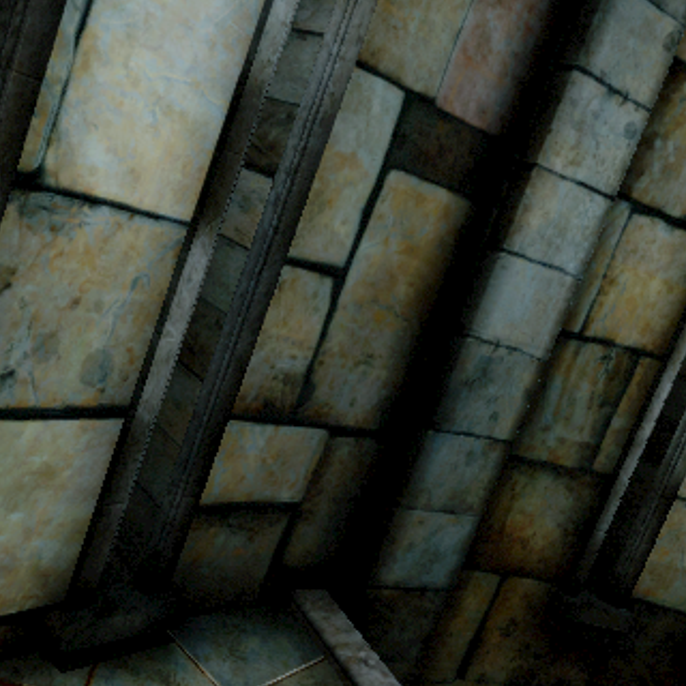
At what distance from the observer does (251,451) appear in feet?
8.26

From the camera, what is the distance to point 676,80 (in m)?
2.91

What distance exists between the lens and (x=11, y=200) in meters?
1.58

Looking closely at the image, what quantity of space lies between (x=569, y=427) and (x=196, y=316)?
6.36ft

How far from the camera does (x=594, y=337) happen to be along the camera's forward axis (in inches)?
127

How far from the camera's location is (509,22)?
2.44 m

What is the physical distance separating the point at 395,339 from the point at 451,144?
30.7 inches

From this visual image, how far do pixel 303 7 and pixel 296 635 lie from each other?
2308mm

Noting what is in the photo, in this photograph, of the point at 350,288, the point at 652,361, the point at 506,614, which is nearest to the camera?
the point at 350,288

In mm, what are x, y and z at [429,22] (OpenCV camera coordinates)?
(294, -1093, 2247)

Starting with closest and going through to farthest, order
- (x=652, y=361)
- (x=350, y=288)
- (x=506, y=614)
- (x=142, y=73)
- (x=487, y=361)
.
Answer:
1. (x=142, y=73)
2. (x=350, y=288)
3. (x=487, y=361)
4. (x=652, y=361)
5. (x=506, y=614)

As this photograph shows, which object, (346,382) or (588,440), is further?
(588,440)

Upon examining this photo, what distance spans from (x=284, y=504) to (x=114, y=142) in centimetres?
157

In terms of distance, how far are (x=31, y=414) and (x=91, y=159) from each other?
0.71 m

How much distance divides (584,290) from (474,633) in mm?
1794

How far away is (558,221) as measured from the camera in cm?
275

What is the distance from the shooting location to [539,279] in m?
2.81

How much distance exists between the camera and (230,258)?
223 cm

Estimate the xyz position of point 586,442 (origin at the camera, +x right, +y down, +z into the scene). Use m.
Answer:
(1.18, 0.47, 3.39)

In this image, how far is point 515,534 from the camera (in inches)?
135

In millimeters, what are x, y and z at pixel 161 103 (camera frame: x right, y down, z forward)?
(-477, -632, 1755)

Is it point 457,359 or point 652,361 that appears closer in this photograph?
point 457,359

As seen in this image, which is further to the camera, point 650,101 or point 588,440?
point 588,440
